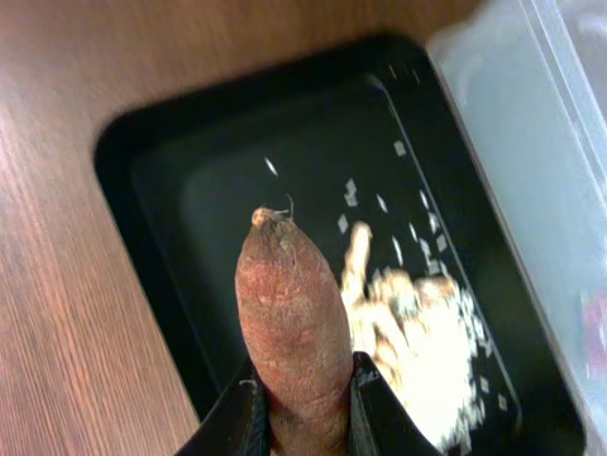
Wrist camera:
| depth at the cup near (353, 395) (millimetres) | not in view |
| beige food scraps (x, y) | (420, 336) |
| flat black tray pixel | (211, 190) |
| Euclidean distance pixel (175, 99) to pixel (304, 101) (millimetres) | 79 |
